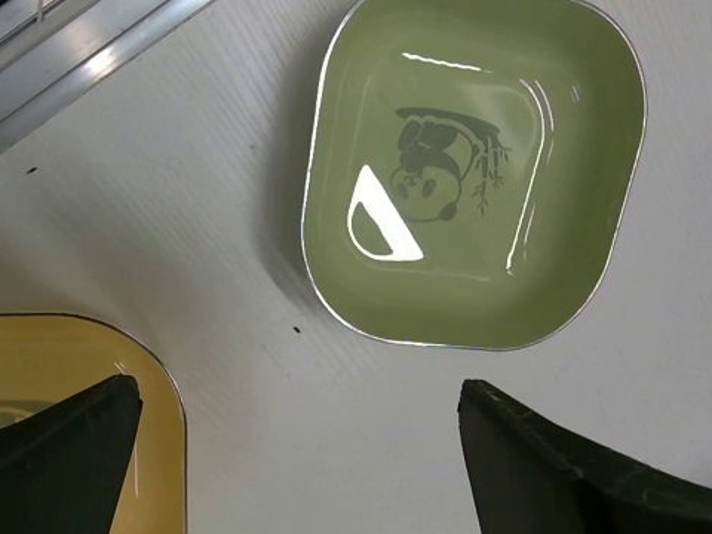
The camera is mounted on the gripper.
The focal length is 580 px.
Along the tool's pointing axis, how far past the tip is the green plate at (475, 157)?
about 0.146 metres
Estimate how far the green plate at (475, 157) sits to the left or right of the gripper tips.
0.077 metres right
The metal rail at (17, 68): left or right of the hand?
left
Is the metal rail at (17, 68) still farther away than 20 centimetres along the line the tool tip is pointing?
no
